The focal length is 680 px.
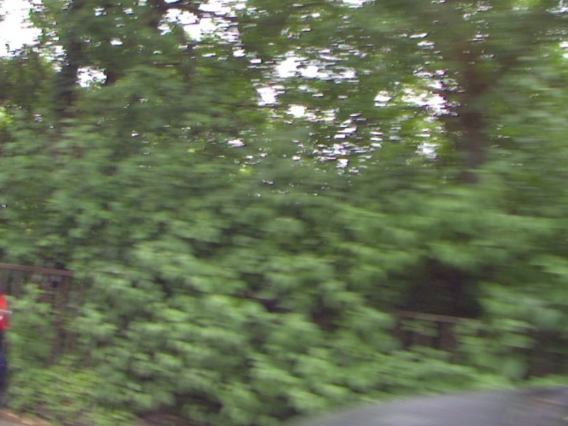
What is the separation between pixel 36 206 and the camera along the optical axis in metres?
5.16

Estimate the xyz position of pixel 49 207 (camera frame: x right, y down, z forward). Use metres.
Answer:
(-1.74, -0.05, 4.75)

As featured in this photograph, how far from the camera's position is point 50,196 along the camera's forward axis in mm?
4845

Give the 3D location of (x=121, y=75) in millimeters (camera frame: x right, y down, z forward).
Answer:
(-1302, -1037, 5200)

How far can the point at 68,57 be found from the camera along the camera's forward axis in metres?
5.28

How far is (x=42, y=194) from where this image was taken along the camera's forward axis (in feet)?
17.5

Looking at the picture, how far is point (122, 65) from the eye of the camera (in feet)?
17.3

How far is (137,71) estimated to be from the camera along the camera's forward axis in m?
4.61

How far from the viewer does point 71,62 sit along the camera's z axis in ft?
17.3

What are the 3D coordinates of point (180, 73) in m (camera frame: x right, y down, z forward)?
(-0.87, -1.07, 5.41)

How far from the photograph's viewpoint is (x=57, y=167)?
4527mm

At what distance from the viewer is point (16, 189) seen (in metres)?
4.81
